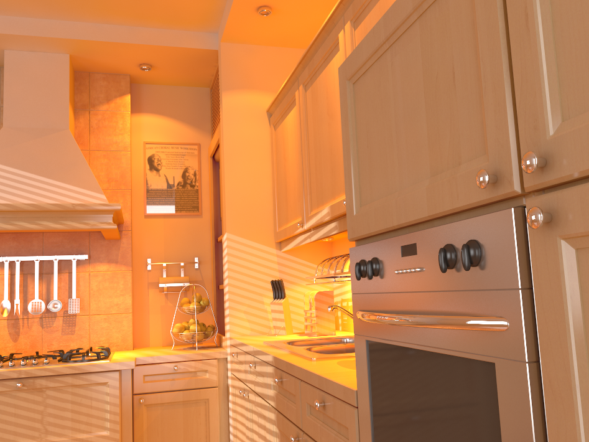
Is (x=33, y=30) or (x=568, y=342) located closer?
(x=568, y=342)

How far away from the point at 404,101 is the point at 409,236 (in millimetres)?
245

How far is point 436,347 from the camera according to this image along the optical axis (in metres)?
0.88

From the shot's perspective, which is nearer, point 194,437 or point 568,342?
point 568,342

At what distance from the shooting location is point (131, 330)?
332 centimetres

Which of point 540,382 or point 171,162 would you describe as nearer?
point 540,382

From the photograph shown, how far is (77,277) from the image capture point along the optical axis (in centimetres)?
328

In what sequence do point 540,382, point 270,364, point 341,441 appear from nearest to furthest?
point 540,382 < point 341,441 < point 270,364

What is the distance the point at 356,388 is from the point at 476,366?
1.58 ft

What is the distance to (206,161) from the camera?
3734mm

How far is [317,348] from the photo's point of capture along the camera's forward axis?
210 cm

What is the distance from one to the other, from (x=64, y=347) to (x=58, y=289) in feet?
1.11

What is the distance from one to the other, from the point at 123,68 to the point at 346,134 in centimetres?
260

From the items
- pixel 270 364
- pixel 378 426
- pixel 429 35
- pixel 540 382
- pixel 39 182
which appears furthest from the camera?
pixel 39 182

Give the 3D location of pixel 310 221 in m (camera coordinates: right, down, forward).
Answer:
(0.07, 0.00, 2.41)

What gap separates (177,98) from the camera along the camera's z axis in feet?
12.3

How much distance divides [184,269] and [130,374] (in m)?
0.97

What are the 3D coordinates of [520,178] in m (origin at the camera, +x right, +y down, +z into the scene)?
(0.28, -0.05, 0.69)

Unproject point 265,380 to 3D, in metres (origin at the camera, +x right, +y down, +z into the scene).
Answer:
(-0.11, 0.60, 2.09)

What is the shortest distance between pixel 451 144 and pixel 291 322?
2.16 m

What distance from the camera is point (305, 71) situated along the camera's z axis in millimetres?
2465

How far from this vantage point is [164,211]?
3.61 meters

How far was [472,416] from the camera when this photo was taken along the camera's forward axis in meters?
0.79
